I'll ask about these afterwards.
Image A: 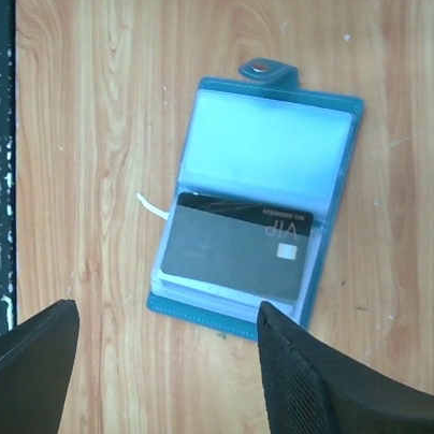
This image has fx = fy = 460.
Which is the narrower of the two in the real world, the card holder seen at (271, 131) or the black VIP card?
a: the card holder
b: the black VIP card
b
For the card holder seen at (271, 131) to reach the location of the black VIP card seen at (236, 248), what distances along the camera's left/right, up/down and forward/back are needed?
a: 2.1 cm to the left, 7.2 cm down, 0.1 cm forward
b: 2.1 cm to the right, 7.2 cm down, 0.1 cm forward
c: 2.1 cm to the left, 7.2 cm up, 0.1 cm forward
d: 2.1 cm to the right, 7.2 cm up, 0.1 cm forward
a
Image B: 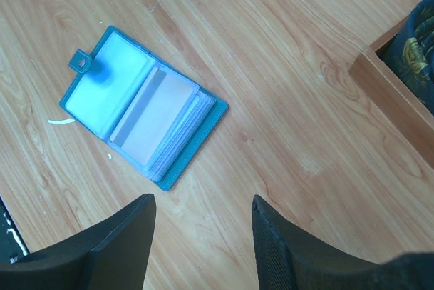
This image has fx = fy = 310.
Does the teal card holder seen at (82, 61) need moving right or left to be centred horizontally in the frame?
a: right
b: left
a
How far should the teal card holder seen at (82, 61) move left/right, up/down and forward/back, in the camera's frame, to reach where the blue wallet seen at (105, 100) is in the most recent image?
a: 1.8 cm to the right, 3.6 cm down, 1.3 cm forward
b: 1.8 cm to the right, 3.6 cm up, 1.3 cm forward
a
